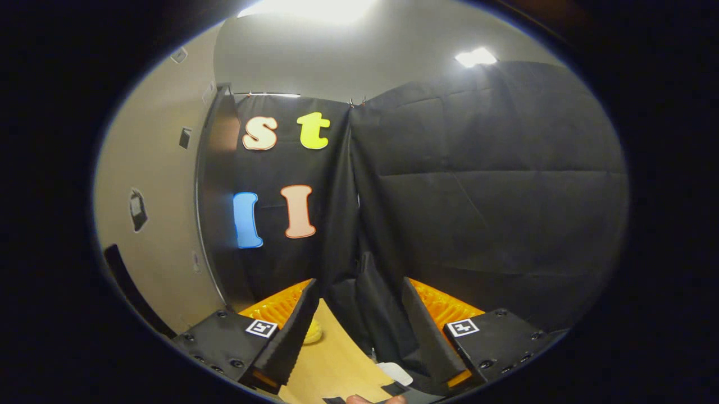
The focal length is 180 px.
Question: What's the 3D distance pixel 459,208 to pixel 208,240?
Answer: Roughly 667 mm

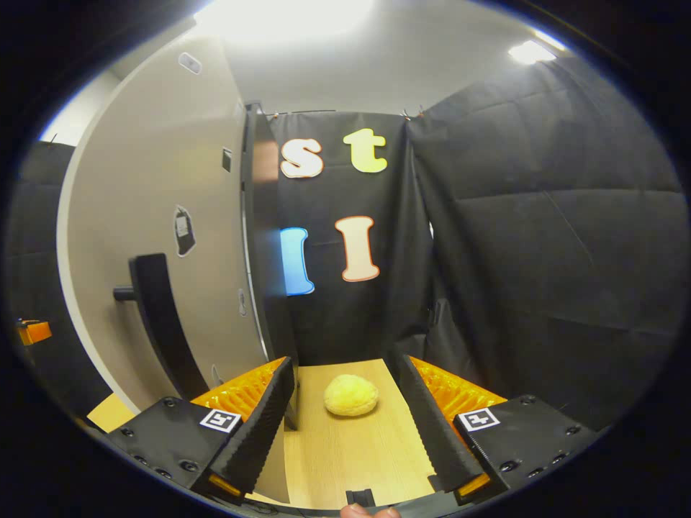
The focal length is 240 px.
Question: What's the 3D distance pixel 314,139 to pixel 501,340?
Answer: Roughly 1099 mm

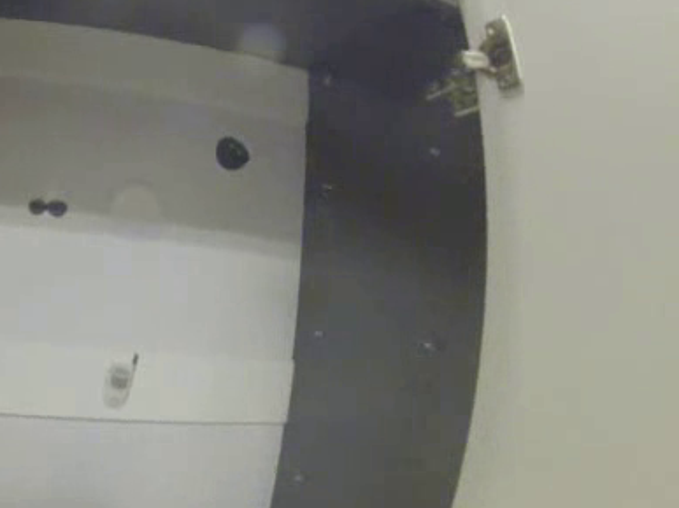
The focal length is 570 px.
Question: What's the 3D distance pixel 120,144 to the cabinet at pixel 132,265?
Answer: Roughly 149 mm

